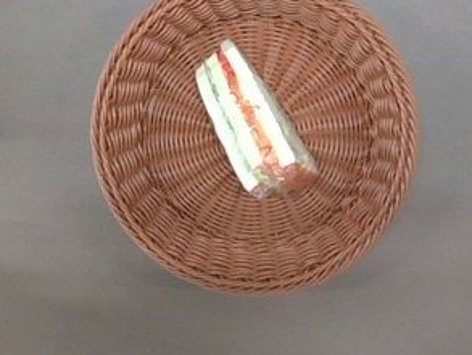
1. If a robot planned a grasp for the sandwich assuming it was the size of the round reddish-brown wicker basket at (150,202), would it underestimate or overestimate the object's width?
overestimate
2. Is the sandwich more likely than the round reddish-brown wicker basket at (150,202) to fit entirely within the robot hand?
yes
